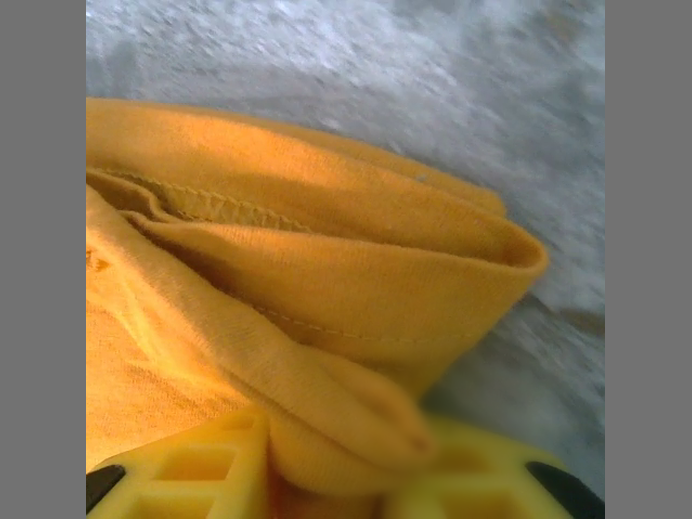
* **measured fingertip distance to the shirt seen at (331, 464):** 31 mm
